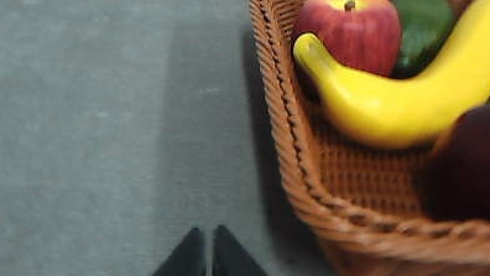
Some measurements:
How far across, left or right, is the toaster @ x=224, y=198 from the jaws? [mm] No toaster in view, so I can't say.
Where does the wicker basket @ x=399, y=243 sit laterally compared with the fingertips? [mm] right by 68 mm
